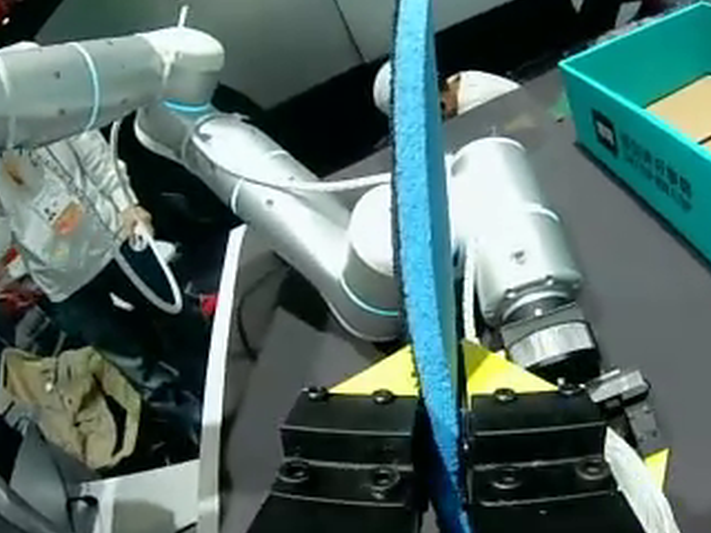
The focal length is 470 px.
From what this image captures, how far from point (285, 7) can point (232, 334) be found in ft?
6.70

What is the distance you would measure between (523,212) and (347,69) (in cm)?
228.4

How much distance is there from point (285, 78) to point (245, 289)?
1964 millimetres

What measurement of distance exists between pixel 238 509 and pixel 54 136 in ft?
1.46

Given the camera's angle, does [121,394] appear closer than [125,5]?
Yes

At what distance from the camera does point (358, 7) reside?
2.20 metres

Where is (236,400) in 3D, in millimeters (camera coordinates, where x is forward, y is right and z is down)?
(625, -168, 189)

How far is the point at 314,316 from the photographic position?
67.2 cm

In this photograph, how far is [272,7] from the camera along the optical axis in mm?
2177

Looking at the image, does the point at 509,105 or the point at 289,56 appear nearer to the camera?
the point at 509,105

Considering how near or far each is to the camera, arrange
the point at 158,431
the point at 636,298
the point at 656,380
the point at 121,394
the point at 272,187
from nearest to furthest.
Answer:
the point at 656,380 → the point at 636,298 → the point at 272,187 → the point at 158,431 → the point at 121,394

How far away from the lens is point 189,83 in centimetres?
54.4

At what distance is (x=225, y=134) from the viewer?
55.7 cm

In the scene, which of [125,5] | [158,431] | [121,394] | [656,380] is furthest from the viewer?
[125,5]

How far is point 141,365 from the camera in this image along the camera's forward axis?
1377mm

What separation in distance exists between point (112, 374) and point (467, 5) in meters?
2.49

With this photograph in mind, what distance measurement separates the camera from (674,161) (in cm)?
38.4

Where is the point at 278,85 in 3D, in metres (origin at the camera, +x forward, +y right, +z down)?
(2.477, -0.454, -0.986)

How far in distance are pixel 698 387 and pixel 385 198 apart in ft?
1.12

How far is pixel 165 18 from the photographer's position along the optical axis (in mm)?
2178

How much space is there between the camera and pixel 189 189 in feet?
9.00

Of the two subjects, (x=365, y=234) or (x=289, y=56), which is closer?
(x=365, y=234)

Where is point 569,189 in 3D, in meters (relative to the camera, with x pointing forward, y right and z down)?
(0.593, 0.293, -0.100)
